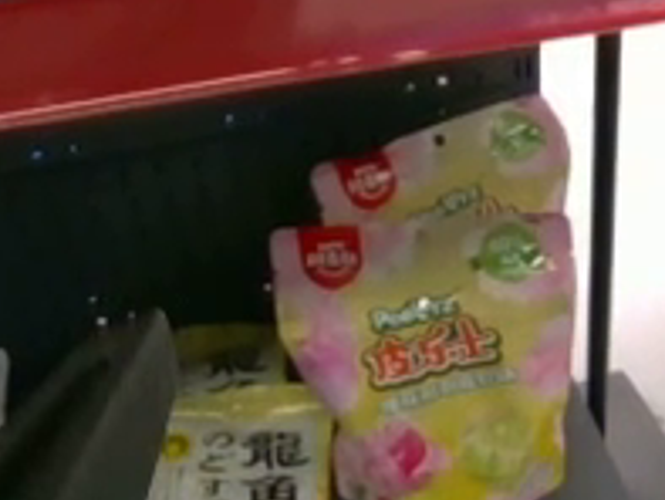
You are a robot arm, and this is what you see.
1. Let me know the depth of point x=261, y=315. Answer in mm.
893 millimetres.
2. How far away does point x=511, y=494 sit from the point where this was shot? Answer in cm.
77.2 centimetres.
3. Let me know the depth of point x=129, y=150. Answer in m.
0.812 metres.
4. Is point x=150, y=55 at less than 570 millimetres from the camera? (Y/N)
Y.
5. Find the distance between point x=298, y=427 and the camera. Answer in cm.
79.3 centimetres.
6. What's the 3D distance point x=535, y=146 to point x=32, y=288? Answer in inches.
15.2 inches.
